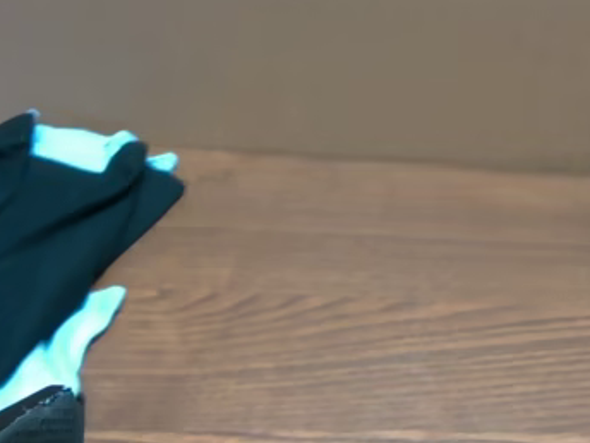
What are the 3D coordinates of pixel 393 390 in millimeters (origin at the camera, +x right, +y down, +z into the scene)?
(59, 101, 328)

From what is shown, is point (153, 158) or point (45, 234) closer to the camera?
point (45, 234)

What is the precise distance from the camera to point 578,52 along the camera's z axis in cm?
57.2

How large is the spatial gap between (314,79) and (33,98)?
0.289 metres

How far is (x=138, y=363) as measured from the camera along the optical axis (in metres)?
0.340

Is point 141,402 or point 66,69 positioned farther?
point 66,69

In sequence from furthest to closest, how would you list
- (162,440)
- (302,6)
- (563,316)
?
(302,6)
(563,316)
(162,440)

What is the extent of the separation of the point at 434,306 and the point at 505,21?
0.330 metres

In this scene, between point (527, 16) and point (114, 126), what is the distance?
1.470 feet

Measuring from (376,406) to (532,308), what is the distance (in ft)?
0.534

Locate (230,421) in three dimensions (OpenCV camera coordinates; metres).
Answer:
(-0.034, 0.108, 0.305)

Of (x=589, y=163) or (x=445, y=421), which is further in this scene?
(x=589, y=163)

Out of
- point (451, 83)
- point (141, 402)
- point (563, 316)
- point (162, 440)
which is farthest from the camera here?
point (451, 83)

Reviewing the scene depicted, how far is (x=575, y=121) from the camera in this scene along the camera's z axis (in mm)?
612

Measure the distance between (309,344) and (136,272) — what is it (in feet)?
0.472

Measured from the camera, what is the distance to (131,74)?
58.3 centimetres

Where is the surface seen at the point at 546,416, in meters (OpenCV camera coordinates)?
(0.148, 0.115, 0.314)

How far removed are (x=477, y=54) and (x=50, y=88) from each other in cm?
44.2

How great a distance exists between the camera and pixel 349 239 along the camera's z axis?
47.5cm

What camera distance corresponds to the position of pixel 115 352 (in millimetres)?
346

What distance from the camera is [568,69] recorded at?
0.582 meters

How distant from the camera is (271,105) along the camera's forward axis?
1.963 ft

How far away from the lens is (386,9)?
0.548 m
